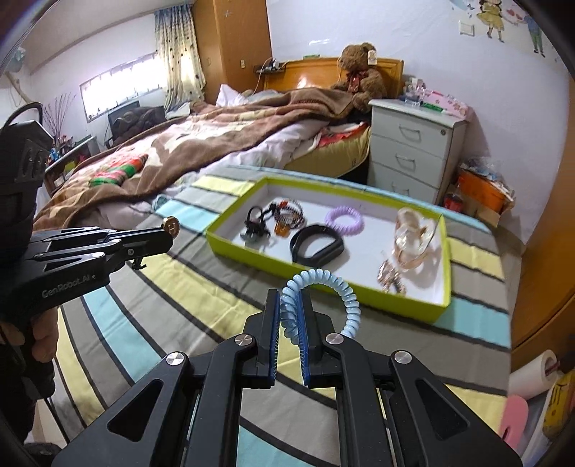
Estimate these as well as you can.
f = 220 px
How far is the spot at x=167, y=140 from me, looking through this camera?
96.7 cm
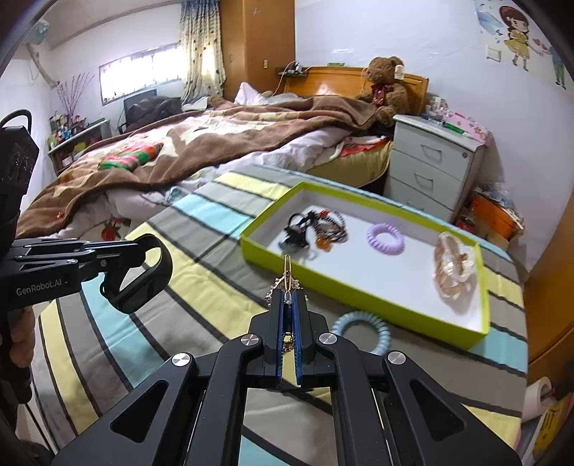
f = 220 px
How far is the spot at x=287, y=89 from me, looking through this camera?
185.5 cm
